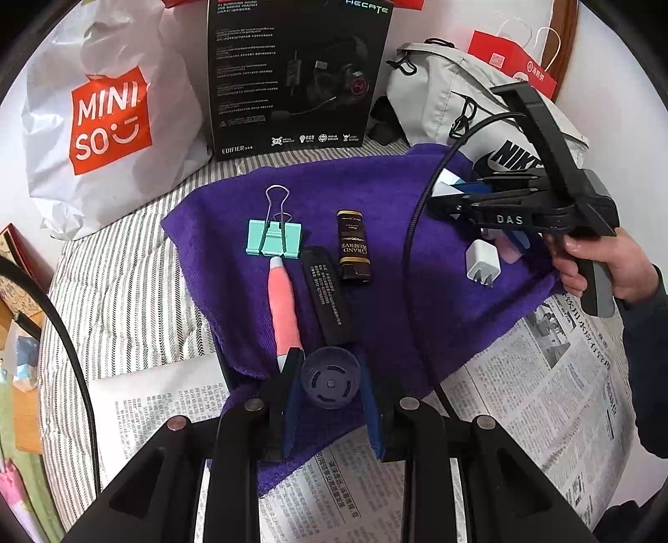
From the viewpoint of this photo, the surface at (350, 105) is 27.3 cm away.
The surface at (516, 283) appears at a camera distance of 21.4 cm.
Between the surface at (334, 172) and the surface at (483, 256), the object deeper in the scene is the surface at (334, 172).
The distance of the surface at (170, 116) from the surface at (483, 256) is about 31.5 cm.
Measured from the camera, the surface at (170, 116) is 16.6 cm away.
